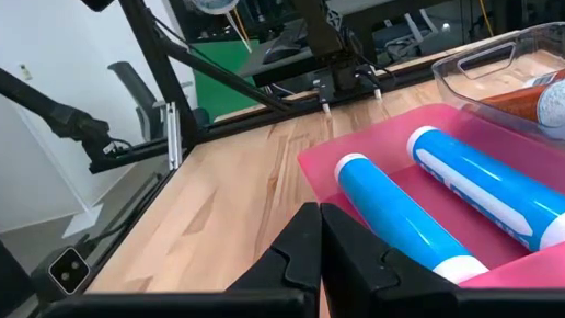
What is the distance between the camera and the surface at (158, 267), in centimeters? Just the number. 42.0
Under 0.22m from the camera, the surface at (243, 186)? no
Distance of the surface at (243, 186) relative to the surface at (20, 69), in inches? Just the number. 106.4
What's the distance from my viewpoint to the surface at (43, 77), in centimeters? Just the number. 262.6
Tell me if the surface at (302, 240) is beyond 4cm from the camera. yes
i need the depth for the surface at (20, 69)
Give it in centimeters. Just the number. 247.3
